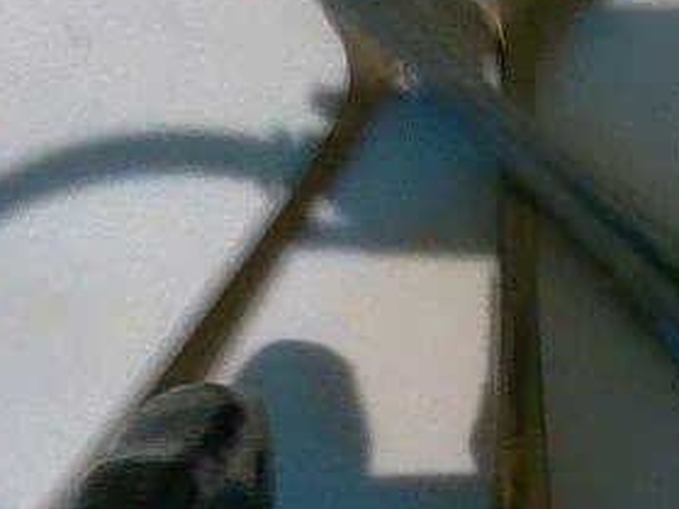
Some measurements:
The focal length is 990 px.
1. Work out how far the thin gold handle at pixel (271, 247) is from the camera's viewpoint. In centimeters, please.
12.5 centimetres
